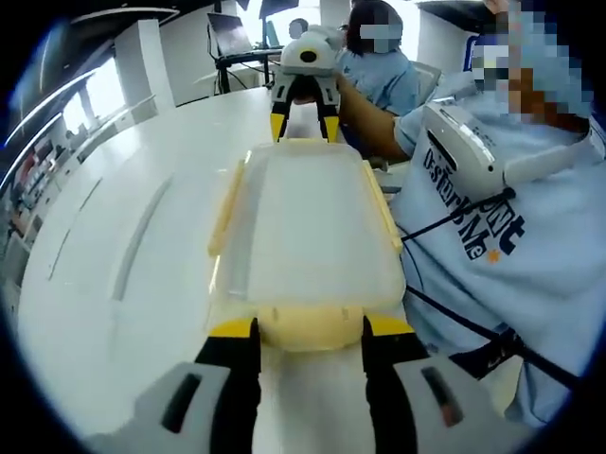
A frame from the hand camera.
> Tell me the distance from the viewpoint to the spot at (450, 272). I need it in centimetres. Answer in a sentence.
The image puts the spot at (450, 272) at a depth of 20.6 centimeters.
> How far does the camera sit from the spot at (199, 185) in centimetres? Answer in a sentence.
The camera is separated from the spot at (199, 185) by 21.5 centimeters.
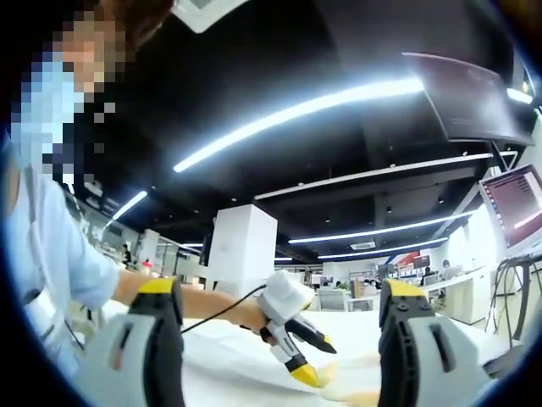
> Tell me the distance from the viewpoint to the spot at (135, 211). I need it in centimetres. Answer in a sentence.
The image puts the spot at (135, 211) at a depth of 493.8 centimeters.
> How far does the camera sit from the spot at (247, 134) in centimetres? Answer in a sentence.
The camera is separated from the spot at (247, 134) by 213.1 centimeters.
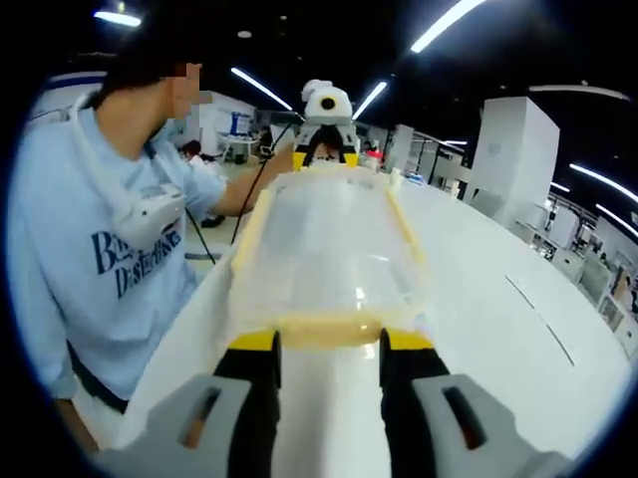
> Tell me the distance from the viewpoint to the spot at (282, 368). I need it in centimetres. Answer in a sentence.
The image puts the spot at (282, 368) at a depth of 14.6 centimeters.
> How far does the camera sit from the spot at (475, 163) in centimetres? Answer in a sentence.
The camera is separated from the spot at (475, 163) by 273.5 centimeters.
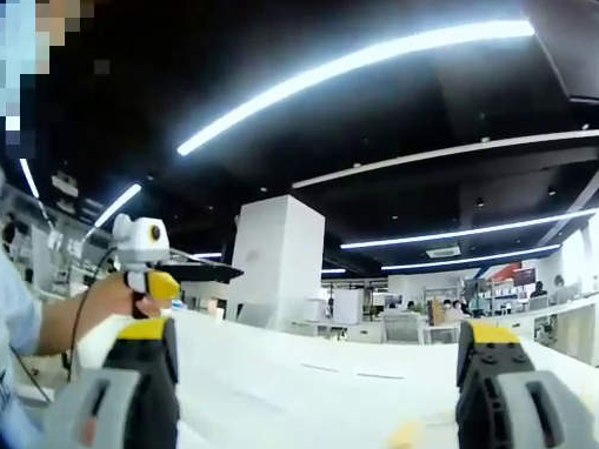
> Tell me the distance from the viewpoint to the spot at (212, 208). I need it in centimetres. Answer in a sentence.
The image puts the spot at (212, 208) at a depth of 484.1 centimeters.
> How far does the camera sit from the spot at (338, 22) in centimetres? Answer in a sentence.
The camera is separated from the spot at (338, 22) by 157.8 centimeters.
